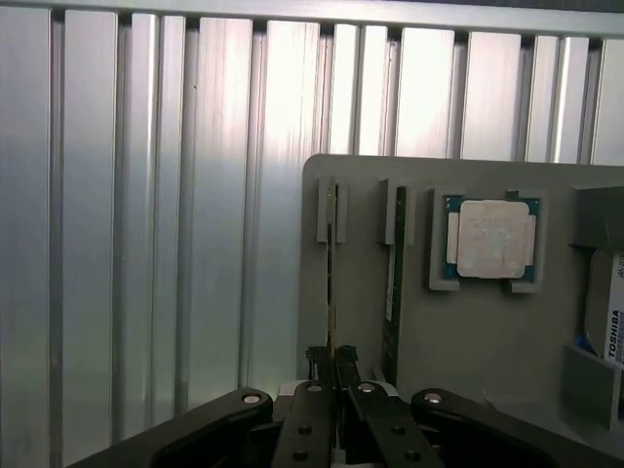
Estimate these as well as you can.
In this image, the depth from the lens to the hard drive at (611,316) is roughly 20 cm.
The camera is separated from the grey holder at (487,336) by 23 cm.
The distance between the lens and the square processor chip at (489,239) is 21 cm.
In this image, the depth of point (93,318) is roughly 24 cm.
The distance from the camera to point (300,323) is 23 cm.
